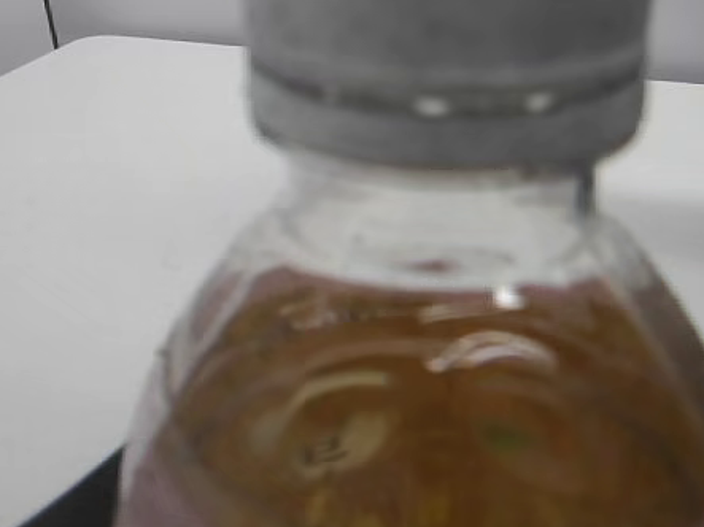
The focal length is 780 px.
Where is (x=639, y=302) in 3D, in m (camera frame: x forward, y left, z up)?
(0.348, -0.130, -0.018)

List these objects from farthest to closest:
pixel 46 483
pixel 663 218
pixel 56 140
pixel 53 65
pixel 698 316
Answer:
pixel 53 65 → pixel 56 140 → pixel 663 218 → pixel 698 316 → pixel 46 483

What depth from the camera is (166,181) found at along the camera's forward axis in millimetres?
451

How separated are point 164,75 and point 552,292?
361 mm

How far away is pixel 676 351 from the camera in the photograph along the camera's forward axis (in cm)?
31.9

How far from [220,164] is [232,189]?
0.108ft

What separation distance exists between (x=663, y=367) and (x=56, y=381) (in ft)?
0.786

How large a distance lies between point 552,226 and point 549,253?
0.026 metres

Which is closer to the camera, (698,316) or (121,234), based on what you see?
(698,316)

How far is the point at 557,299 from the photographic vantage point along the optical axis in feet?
1.158

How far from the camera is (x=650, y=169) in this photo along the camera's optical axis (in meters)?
0.451

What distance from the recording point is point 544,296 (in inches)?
13.99

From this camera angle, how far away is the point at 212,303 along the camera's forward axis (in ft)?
1.165

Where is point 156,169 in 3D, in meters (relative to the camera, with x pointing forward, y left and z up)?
(0.464, 0.114, 0.056)

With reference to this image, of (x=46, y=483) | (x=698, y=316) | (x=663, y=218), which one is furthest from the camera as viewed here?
(x=663, y=218)

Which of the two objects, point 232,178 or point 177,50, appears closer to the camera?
point 232,178

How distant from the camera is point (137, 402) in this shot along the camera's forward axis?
1.001ft

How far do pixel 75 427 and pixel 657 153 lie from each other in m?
0.357

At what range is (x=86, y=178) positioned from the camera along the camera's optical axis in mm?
455

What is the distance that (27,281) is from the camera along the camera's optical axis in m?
0.374

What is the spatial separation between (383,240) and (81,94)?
0.939ft

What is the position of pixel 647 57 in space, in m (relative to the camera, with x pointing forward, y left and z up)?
(0.555, -0.217, 0.151)

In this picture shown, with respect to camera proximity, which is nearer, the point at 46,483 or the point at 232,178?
the point at 46,483
